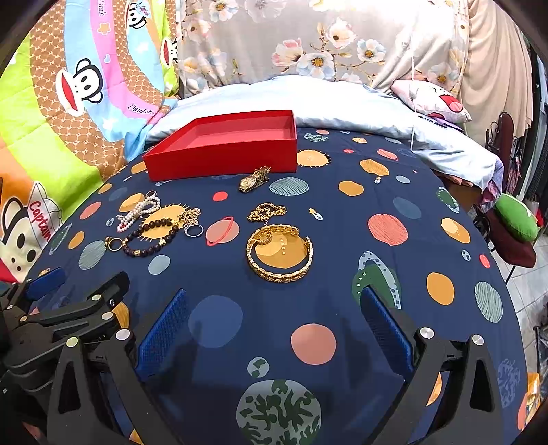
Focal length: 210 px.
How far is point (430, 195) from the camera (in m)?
0.253
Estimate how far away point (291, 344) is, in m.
0.127
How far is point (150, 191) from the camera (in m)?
0.277
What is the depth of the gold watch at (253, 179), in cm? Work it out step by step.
Physical span ≈ 4.8 cm
Edge pixels: (238, 188), (270, 170)
Apparent span = sqrt((270 - 238)^2 + (188 - 170)^2) = 37 px
Depth = focal length * physical span / apparent span = 210 * 4.8 / 37 = 27.2 cm
